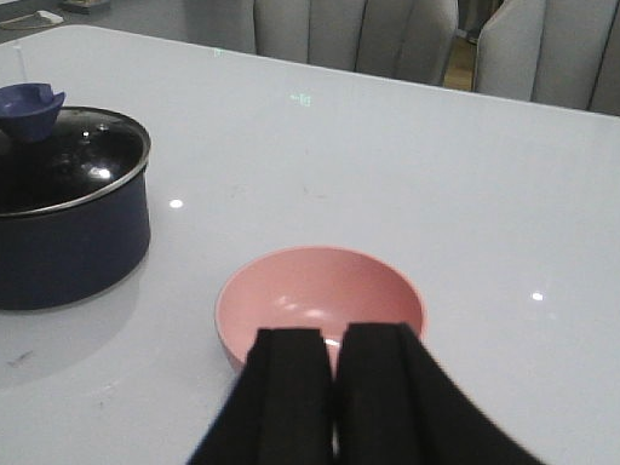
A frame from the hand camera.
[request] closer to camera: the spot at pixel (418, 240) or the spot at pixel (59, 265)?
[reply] The spot at pixel (59, 265).
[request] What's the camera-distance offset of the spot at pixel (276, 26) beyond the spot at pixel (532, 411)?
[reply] ~0.978 meters.
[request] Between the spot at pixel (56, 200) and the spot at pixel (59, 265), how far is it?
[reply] ~0.049 meters.
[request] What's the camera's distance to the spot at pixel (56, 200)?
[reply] ~0.416 meters.
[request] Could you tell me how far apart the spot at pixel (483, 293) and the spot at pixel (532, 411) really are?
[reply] ~0.119 meters.
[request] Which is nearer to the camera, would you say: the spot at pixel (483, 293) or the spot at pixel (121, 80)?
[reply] The spot at pixel (483, 293).
